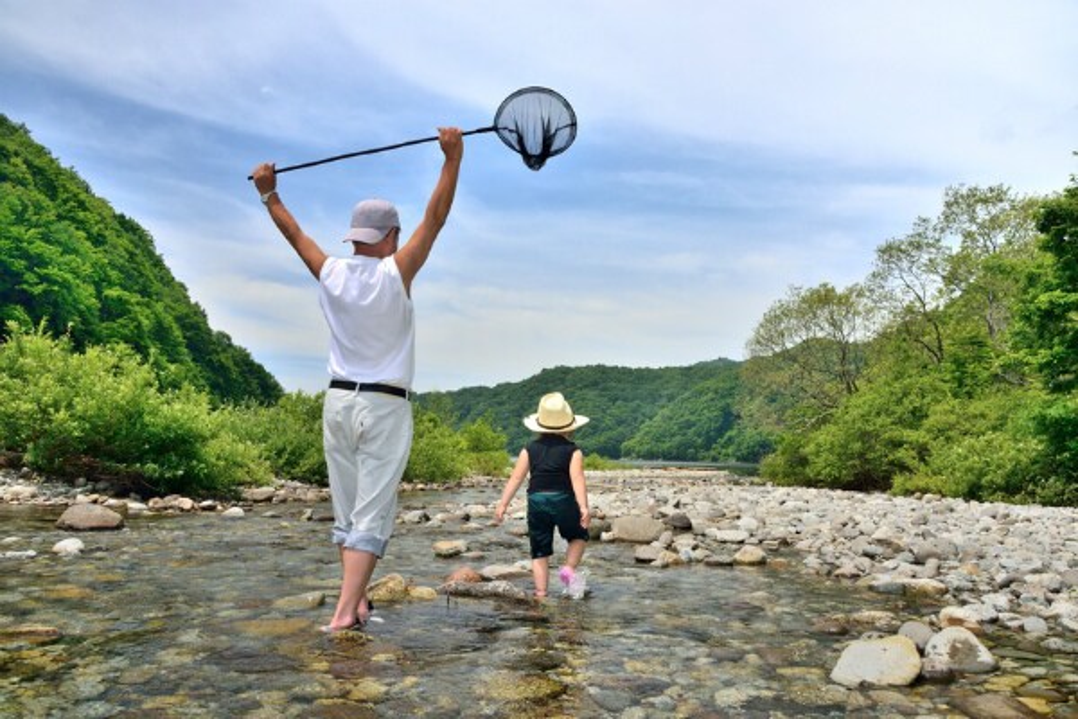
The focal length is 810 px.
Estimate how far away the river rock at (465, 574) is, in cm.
781.2
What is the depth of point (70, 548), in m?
8.828
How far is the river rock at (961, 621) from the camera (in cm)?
633.6
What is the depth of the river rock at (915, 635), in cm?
535.5
